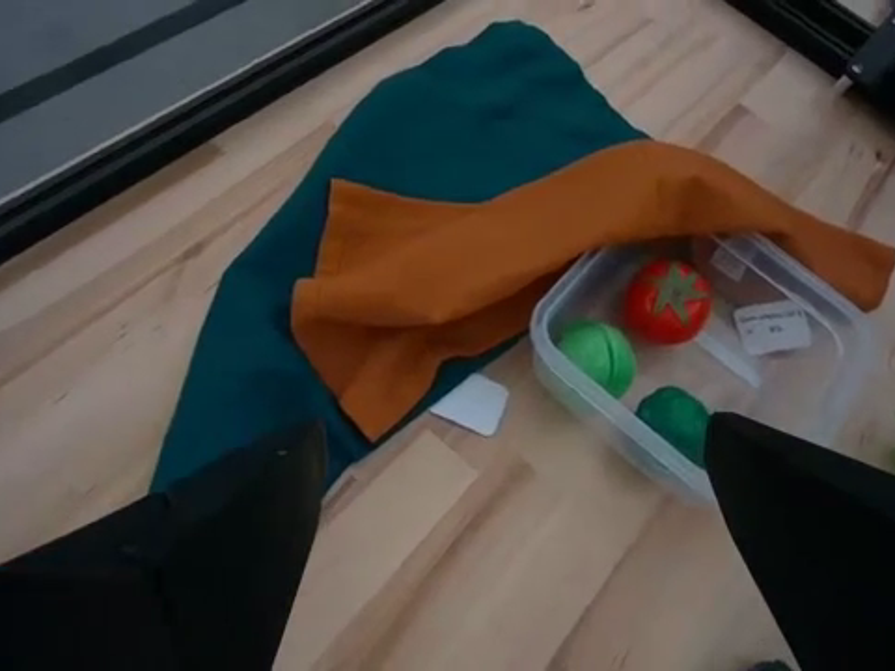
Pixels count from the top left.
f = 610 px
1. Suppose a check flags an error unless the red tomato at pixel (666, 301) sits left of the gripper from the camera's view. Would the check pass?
no
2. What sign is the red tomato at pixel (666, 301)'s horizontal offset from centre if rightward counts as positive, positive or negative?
positive
